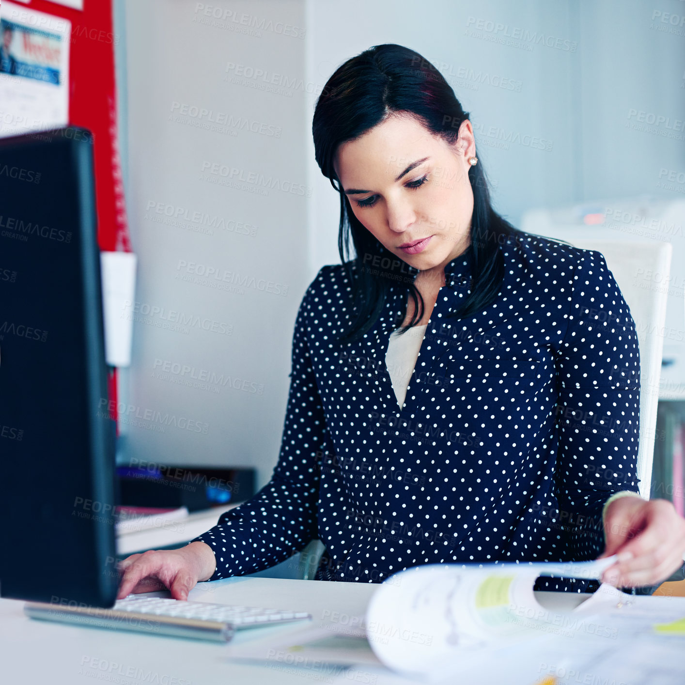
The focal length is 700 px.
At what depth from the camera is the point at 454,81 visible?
228 centimetres

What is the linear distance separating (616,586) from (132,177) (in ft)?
5.32

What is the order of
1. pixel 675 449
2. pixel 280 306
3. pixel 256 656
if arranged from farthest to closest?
pixel 675 449
pixel 280 306
pixel 256 656

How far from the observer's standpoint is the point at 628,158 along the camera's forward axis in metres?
2.70

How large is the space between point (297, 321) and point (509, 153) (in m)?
1.66

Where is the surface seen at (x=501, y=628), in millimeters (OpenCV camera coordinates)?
(131, 235, 578)

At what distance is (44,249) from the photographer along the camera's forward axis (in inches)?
18.2

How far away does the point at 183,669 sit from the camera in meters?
0.53

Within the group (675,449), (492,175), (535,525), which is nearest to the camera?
(535,525)

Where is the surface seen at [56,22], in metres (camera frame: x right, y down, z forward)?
(-0.74, -0.83, 1.83)

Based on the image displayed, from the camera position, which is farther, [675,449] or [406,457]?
[675,449]

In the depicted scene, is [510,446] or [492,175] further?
[492,175]

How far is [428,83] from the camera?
1097 millimetres

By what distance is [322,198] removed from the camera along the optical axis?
1.57 meters

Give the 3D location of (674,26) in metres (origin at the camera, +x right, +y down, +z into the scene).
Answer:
(1.22, -1.17, 2.59)

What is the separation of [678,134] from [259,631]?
2.58 metres

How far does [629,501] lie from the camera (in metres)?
0.74

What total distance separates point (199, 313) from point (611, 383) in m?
1.08

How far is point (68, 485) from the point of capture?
47 centimetres

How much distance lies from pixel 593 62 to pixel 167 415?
2142mm

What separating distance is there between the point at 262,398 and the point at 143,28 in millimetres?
1042

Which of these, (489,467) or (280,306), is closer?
(489,467)

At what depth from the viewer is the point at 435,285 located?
1.18 meters
